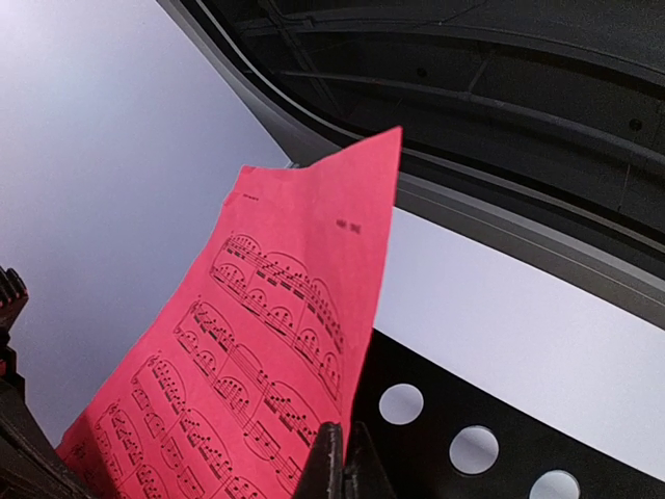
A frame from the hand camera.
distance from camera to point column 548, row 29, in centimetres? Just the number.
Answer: 135.2
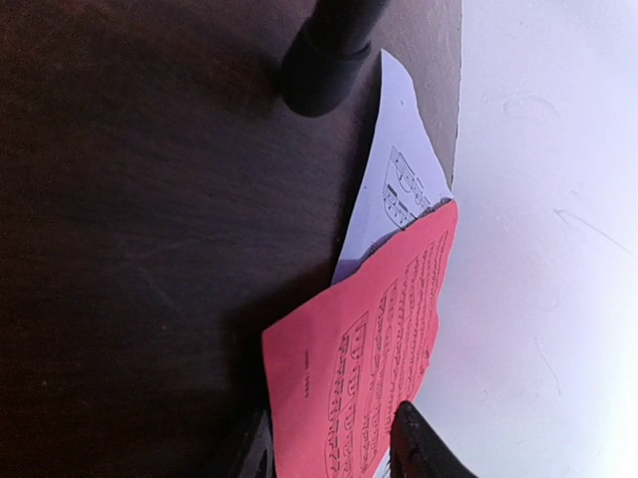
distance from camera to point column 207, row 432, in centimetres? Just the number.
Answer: 7.5
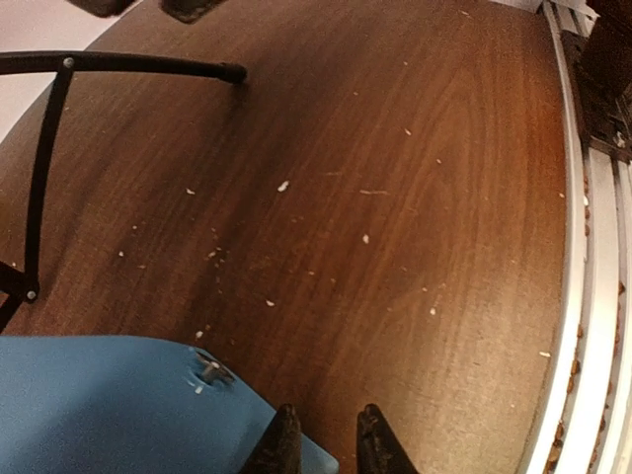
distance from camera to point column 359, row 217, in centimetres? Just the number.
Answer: 19.3
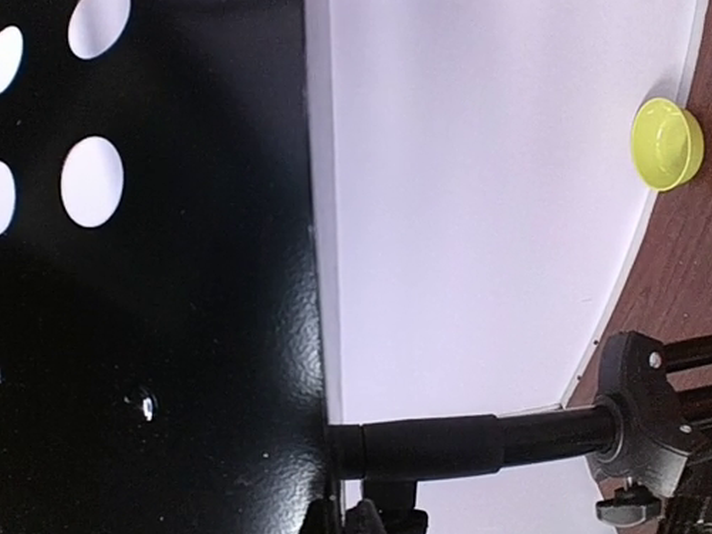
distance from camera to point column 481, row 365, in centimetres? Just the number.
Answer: 81.1
